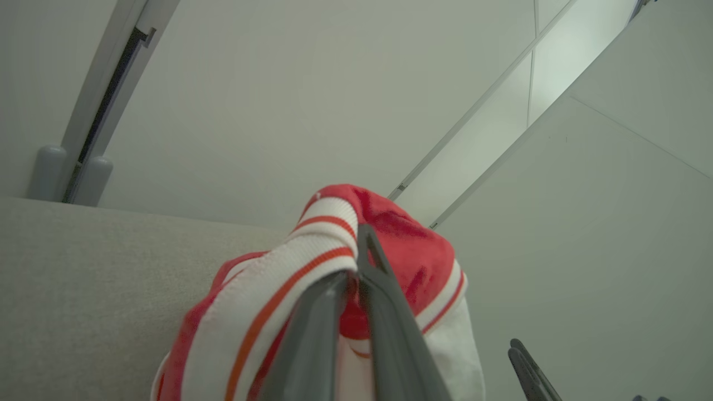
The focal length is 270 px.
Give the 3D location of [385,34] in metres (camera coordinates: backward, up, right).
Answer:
(-0.682, 0.450, 0.070)

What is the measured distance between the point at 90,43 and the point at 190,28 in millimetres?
151

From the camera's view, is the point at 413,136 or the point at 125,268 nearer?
the point at 125,268

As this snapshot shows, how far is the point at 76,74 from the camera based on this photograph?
41.0cm

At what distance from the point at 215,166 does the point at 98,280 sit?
510 millimetres

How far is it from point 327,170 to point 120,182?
53.8 cm

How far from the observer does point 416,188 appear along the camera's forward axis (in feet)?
4.188

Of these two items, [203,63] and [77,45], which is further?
[203,63]

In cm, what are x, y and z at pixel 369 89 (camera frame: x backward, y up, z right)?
(-77.5, 35.0, 3.5)

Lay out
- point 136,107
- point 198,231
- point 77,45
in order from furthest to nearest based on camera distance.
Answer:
1. point 136,107
2. point 77,45
3. point 198,231

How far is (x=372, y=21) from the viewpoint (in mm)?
638

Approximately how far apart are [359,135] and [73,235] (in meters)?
0.750

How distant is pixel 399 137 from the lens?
97.8 cm

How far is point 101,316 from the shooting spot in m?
0.193

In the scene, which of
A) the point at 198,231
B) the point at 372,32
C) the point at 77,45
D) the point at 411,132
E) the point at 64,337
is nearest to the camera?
the point at 64,337

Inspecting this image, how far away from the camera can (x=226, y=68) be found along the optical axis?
0.535m

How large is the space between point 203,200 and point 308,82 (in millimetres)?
411

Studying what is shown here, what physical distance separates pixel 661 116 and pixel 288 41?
1.054m

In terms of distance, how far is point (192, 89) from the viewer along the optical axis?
52.6 centimetres

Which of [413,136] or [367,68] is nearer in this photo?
[367,68]

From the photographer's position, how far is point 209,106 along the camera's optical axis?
56.6 centimetres

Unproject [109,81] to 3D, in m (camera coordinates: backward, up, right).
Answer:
(-0.443, 0.223, -0.421)

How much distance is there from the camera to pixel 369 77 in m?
0.748
